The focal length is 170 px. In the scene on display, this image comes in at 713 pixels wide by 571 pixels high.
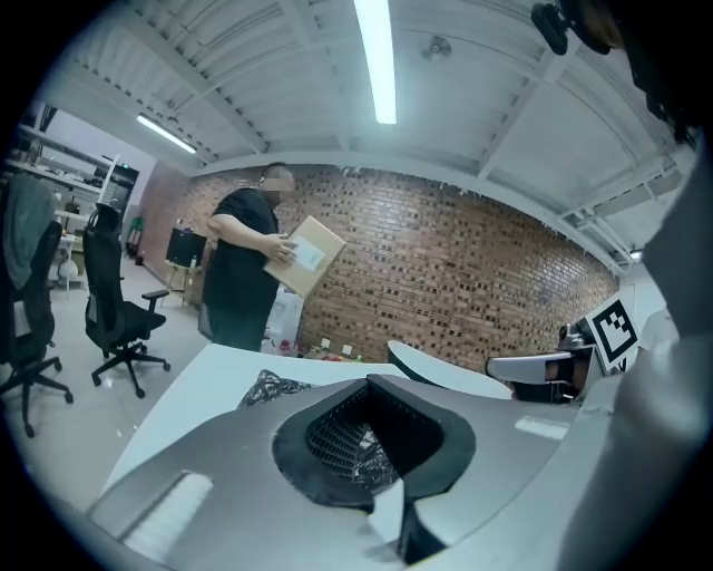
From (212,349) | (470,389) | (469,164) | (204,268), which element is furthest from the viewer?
(204,268)

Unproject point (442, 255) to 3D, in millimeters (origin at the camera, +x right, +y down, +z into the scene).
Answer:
(835, -327, 1593)

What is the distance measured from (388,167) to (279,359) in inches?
83.34

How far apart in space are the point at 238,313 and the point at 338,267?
117.7 centimetres

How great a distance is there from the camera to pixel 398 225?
167.2 centimetres

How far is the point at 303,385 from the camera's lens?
419 mm

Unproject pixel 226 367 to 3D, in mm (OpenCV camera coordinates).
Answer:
(-402, 239, 400)

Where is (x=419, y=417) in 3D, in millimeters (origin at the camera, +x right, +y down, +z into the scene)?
(27, 59, 63)

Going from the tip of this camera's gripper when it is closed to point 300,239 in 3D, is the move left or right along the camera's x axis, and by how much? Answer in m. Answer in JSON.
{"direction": "left", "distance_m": 0.276}

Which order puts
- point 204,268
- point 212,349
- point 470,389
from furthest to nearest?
point 204,268
point 470,389
point 212,349

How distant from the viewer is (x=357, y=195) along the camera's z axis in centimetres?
175.1

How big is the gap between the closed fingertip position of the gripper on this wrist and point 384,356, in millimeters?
1698

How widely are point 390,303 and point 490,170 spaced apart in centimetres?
190.3

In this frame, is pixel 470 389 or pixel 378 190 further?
pixel 378 190

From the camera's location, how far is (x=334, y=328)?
175.0 centimetres

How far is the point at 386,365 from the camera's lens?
29.87 inches

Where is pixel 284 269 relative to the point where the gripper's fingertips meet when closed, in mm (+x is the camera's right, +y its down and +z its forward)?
(-330, -134, 567)

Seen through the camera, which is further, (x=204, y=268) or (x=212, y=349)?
(x=204, y=268)

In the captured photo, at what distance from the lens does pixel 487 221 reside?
1.517 metres

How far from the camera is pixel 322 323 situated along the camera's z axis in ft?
5.818

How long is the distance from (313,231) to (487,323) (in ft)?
6.014

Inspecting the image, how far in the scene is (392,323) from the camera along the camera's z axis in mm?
1659

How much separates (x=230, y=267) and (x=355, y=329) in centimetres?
131.3

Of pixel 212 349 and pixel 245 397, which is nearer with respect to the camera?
pixel 245 397

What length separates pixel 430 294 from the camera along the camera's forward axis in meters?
1.606

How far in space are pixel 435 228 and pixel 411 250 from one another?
0.353m

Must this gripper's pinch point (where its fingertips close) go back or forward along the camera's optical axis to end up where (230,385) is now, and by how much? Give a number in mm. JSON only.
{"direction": "forward", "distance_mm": 233}
